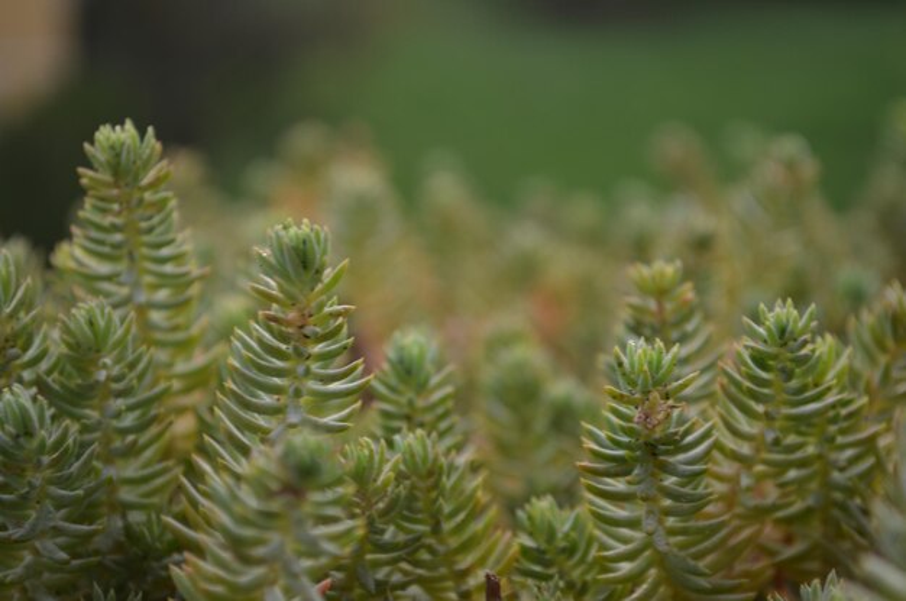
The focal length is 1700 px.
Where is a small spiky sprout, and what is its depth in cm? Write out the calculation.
Position in the image: (138, 248)
Opposite edges: (100, 129), (181, 390)
Span in pixels = √((181 − 100)² + (390 − 129)²) = 273 px
Physical span ≈ 4.3 cm
Distance = focal length × physical span ÷ span in pixels = 1700 × 4.3 ÷ 273 = 26.8 cm
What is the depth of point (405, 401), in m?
0.263
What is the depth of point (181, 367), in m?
0.272
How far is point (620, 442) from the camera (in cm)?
23.2
